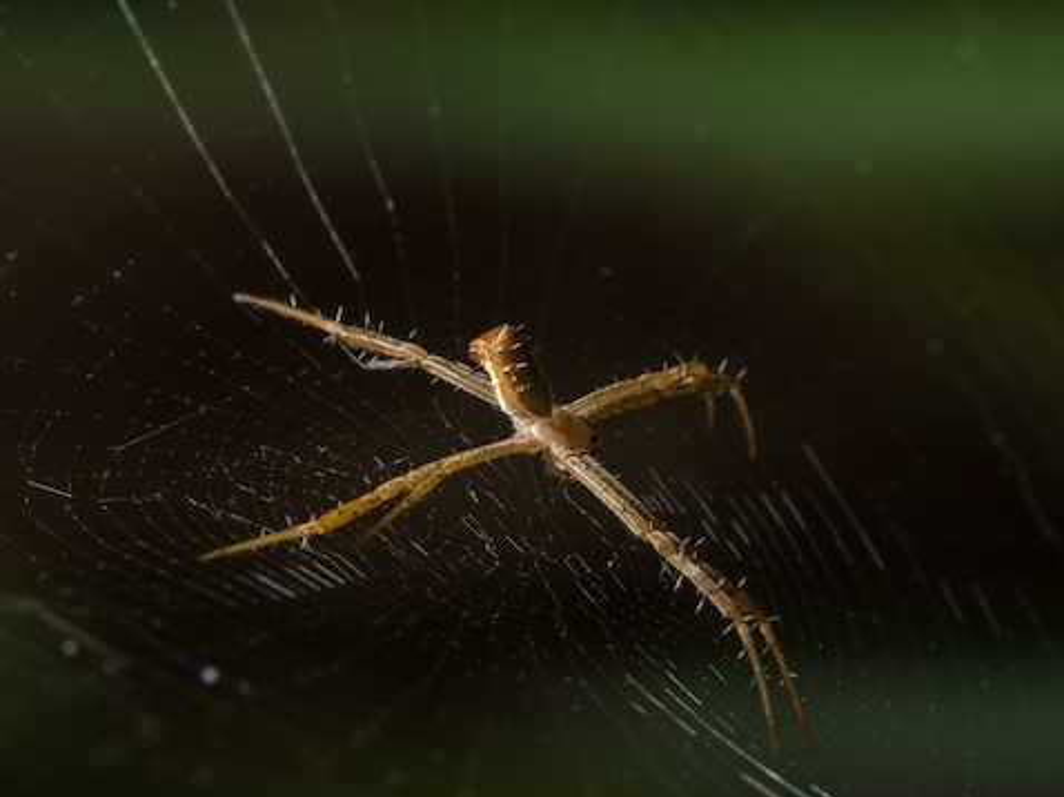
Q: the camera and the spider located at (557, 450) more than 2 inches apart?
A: Yes
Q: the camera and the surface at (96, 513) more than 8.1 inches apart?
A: No
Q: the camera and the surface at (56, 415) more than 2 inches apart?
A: Yes
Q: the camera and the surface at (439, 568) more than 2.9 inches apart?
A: Yes
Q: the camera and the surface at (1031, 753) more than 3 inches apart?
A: Yes
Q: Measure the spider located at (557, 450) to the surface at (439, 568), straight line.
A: 0.5 inches
